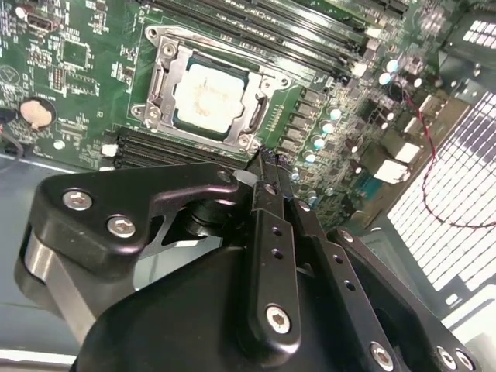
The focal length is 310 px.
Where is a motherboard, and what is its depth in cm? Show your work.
Location: (114, 84)
Endpoints: (17, 113), (438, 113)
Span in the image = 438 − 17 = 421 px
Physical span ≈ 30.8 cm
Depth = focal length × physical span / span in the image = 310 × 30.8 / 421 = 22.7 cm
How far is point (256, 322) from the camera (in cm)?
5.9
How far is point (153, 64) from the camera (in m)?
0.21
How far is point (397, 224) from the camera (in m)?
0.24
